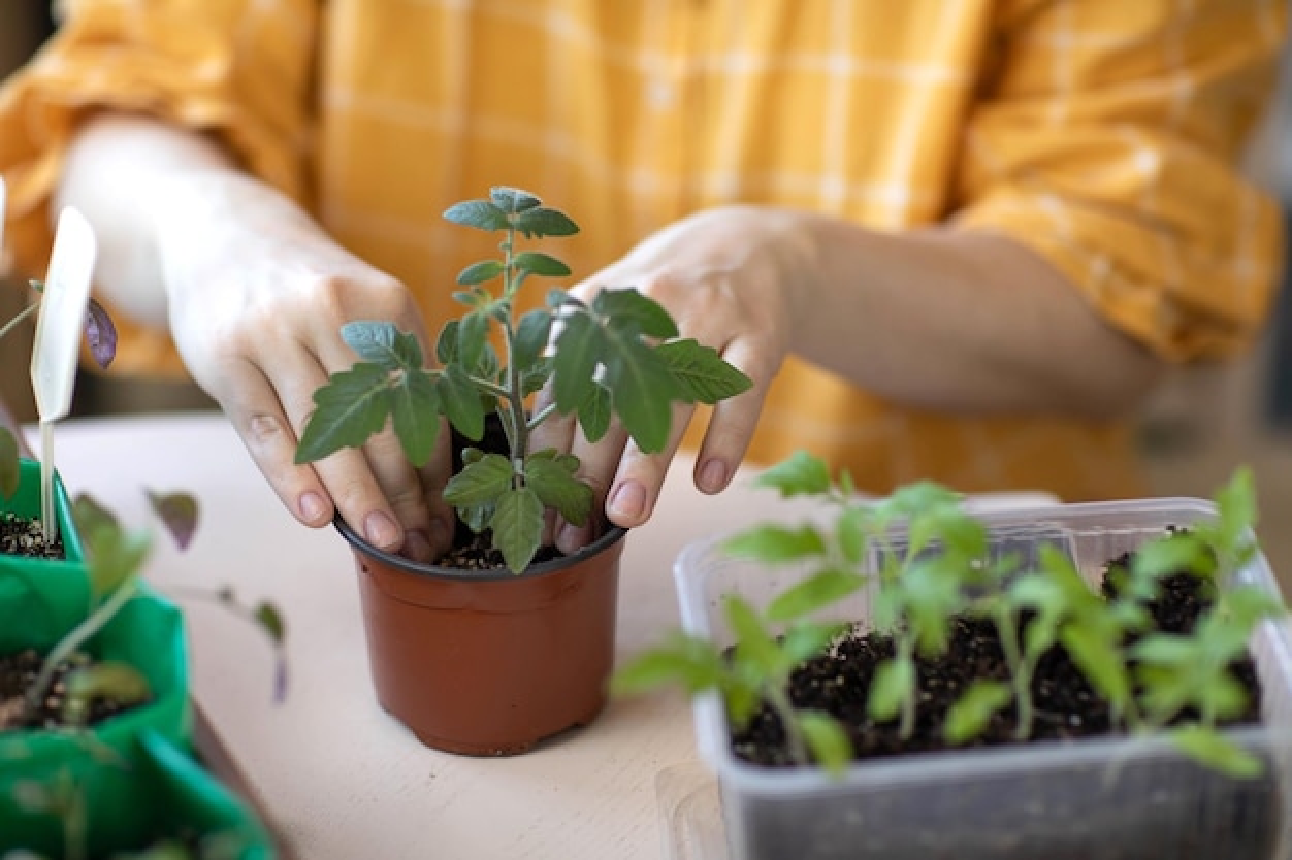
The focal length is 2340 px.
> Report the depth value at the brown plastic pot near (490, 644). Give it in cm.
About 77.8 cm from the camera.
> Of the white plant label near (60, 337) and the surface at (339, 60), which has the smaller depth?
I'd say the white plant label near (60, 337).
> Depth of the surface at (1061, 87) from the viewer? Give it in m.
About 1.132 m.
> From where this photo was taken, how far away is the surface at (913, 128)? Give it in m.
Approximately 1.144 m.
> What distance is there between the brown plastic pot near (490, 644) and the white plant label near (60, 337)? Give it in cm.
~17.3 cm
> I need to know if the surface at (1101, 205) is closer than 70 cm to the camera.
no
